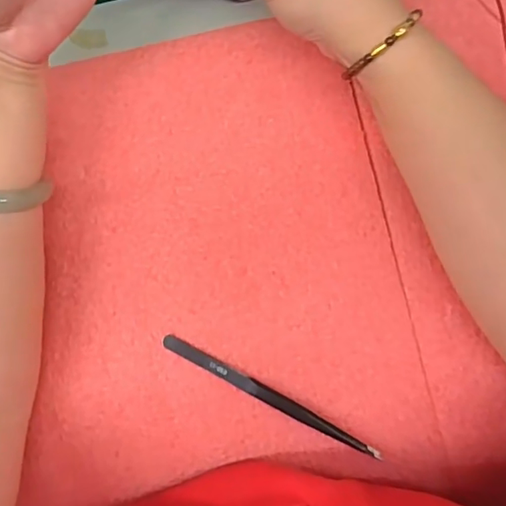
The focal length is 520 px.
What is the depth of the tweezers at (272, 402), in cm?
29.6
